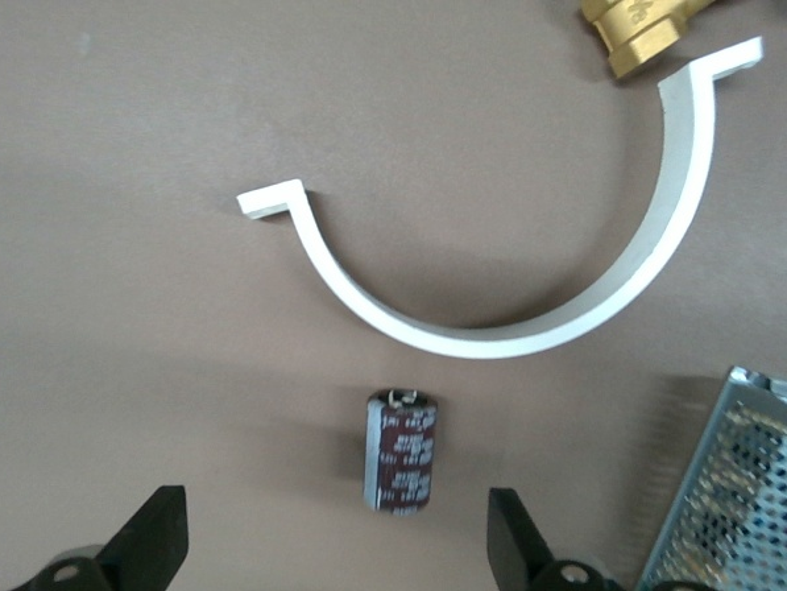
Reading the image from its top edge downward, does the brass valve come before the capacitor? yes
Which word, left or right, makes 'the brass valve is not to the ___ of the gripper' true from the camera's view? left
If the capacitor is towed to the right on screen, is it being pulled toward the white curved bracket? yes
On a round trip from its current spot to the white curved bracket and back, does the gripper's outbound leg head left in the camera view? no
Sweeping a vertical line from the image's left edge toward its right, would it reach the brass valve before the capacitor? no
